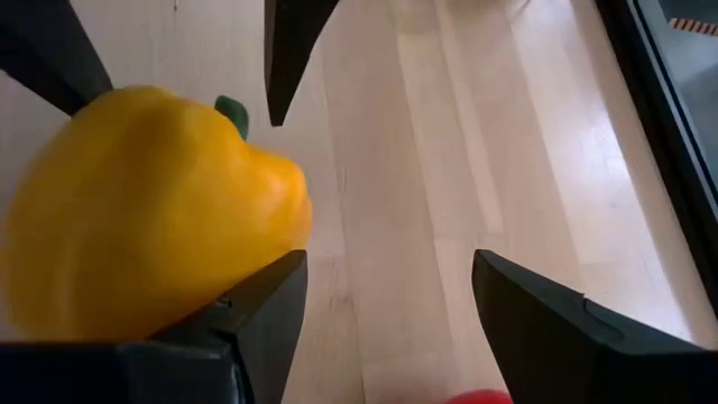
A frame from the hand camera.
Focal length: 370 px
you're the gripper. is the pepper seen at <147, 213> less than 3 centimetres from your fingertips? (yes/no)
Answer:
No.
